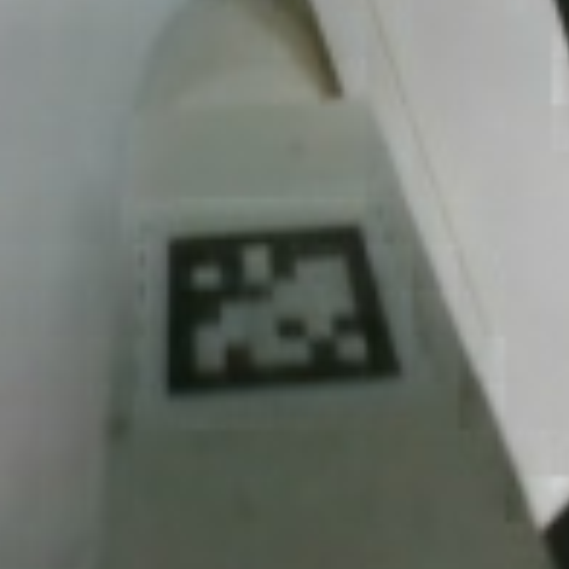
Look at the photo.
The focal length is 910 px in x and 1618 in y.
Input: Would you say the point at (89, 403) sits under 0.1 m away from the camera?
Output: Nope
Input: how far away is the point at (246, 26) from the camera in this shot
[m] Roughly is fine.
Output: 0.13 m
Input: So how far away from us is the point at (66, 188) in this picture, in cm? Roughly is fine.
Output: 15 cm
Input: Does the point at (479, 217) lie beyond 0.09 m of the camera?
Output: Yep
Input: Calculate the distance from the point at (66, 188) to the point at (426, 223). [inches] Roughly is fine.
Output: 2 in
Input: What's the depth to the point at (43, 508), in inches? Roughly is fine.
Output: 6 in
